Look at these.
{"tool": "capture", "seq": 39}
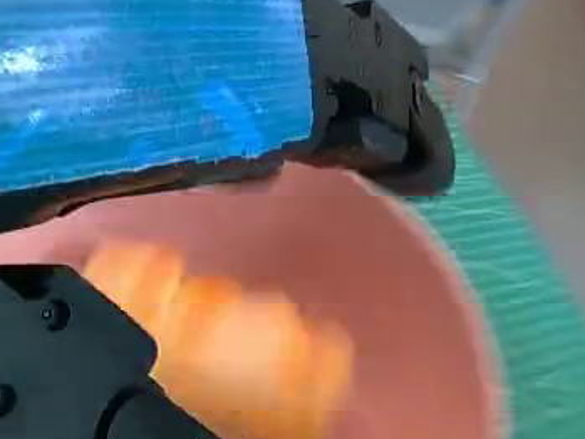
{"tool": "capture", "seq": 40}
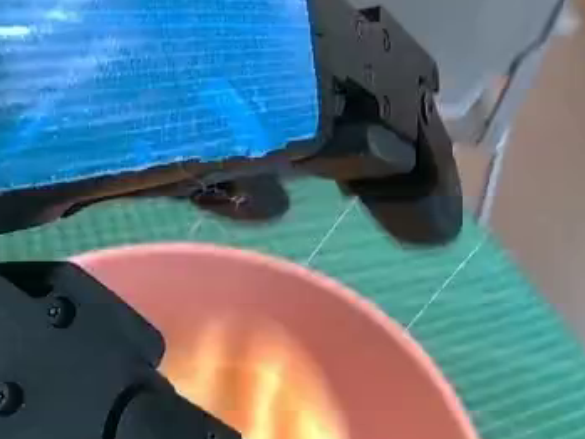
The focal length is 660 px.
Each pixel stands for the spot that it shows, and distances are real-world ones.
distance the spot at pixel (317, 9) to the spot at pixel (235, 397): 0.131 metres.
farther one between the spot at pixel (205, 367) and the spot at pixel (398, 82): The spot at pixel (205, 367).
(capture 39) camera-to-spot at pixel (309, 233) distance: 0.262 metres.
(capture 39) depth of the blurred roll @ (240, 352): 0.200 metres.
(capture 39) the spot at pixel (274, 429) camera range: 0.206 metres.
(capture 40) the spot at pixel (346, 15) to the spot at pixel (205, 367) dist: 0.125 metres.
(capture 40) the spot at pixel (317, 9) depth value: 0.101 metres.
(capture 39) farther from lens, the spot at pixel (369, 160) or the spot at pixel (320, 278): The spot at pixel (320, 278).
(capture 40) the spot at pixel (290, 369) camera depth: 0.210 metres.
